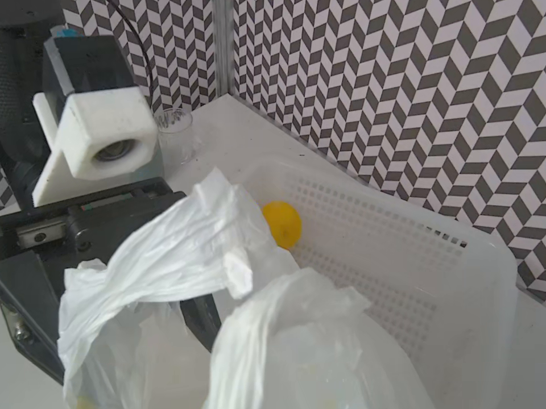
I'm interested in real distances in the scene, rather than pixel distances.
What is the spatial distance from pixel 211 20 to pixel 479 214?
59.2 centimetres

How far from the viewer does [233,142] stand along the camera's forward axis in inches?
31.55

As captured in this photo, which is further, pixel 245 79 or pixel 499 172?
pixel 245 79

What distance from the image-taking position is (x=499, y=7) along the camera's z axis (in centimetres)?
48.9

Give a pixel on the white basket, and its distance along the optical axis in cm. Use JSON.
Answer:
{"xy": [393, 272], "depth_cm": 58.5}

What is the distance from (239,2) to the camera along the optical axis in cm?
75.5

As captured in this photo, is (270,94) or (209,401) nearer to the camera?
(209,401)

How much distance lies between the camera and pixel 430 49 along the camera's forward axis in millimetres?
556

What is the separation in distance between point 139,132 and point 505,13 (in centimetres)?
49.1

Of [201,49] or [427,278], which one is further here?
[201,49]

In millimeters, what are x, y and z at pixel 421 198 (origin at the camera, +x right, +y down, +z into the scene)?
(221, -6, 661)

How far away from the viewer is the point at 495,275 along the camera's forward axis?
506 millimetres

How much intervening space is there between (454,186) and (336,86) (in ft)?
0.75

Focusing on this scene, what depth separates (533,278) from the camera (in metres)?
0.59

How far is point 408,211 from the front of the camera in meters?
0.54

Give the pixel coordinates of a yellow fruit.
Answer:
(281,224)

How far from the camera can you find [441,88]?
56.9cm

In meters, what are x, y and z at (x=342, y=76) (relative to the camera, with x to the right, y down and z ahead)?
(0.103, -0.192, 0.667)

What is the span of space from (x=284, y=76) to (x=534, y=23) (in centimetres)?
37.7
